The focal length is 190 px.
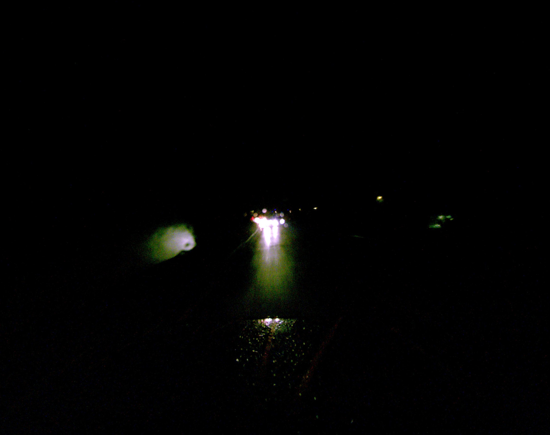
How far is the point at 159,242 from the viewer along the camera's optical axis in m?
6.53

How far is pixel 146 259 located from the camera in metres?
5.56

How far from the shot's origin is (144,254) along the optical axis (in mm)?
5567

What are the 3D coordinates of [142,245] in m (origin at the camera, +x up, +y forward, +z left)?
(-0.74, 5.49, 3.80)

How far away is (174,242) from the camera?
7.67 m

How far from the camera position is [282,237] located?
15041 millimetres

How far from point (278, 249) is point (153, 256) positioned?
5653mm

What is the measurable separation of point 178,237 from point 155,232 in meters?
1.81

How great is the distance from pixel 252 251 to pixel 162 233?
432 cm

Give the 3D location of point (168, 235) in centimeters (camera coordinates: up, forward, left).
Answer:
(-61, 725, 403)

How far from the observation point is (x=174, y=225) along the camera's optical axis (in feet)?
25.8

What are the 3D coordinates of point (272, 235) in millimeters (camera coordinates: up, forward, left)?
(-1448, 18013, 293)

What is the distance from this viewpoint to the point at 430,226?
6096 centimetres

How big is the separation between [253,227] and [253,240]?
50.5ft

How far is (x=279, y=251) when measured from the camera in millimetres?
9431

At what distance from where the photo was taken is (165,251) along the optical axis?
6.81 m
